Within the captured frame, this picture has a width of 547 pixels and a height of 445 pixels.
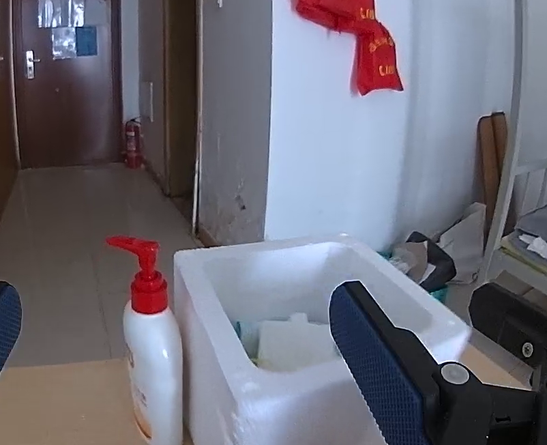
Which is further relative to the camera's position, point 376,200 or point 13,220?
point 13,220

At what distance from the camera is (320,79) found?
1.54 metres

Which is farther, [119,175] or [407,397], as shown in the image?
[119,175]

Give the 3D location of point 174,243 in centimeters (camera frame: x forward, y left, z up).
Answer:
(234.5, 56.0, -12.7)

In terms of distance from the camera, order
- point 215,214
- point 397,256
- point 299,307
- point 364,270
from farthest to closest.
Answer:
point 215,214
point 397,256
point 299,307
point 364,270

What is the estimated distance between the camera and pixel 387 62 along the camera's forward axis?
1553mm

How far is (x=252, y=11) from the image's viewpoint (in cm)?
149.0

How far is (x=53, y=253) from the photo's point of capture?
2.06m

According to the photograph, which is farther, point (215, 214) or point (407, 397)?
point (215, 214)

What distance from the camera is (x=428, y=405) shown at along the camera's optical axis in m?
0.08

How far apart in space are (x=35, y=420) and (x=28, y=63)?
12.014ft

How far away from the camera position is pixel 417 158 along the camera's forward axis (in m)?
1.95

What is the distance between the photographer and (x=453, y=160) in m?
2.10

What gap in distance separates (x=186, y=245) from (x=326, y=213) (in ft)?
3.02

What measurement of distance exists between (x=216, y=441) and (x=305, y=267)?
17.9 centimetres

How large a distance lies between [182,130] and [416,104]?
5.100ft

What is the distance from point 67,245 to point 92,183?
112.3 cm

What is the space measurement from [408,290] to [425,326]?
3.7 cm

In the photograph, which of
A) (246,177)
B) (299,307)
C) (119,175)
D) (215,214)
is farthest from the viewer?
(119,175)

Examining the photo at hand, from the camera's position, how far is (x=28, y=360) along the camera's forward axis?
1305 millimetres

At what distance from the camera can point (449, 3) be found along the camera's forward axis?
1745mm

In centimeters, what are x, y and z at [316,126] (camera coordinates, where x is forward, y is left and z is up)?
(160.6, -17.3, 36.5)

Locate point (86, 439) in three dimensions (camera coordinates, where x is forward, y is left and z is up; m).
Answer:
(0.320, 0.156, -0.206)
